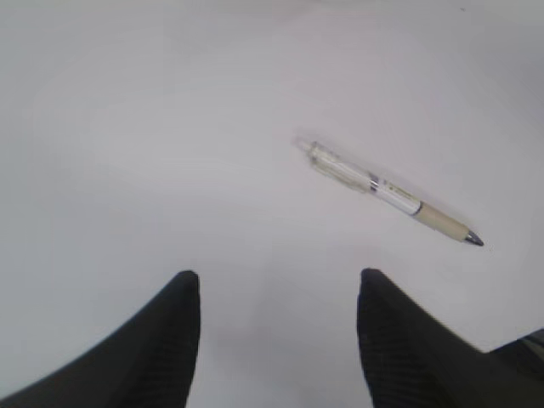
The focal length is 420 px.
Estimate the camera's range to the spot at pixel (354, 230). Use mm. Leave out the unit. 285
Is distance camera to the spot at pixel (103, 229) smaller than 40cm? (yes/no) yes
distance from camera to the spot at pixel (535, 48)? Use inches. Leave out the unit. 11.9
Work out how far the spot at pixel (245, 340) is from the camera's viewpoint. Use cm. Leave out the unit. 27.4
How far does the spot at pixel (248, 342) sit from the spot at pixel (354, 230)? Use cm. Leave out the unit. 10.2
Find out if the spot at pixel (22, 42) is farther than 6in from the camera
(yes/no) yes
